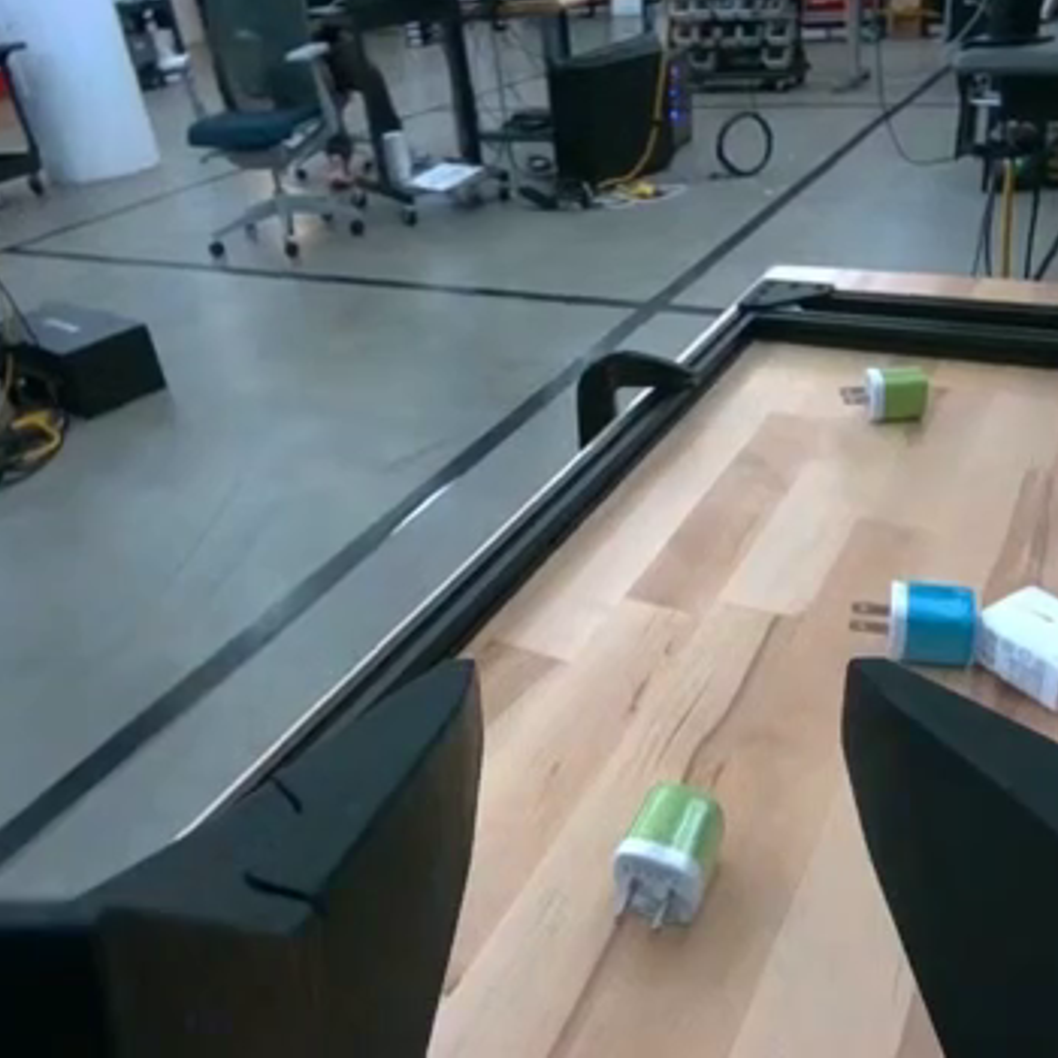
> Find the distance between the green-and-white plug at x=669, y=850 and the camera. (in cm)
About 31.9 centimeters.
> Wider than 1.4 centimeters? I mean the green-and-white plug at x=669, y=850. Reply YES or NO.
YES
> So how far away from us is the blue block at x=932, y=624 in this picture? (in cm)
Approximately 41.5 centimeters.
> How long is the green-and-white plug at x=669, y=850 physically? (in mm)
47 millimeters or so.
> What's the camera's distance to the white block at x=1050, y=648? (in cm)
It's roughly 38.8 centimeters from the lens.
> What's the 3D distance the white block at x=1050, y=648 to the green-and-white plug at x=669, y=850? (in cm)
Around 18.2 centimeters, point to point.
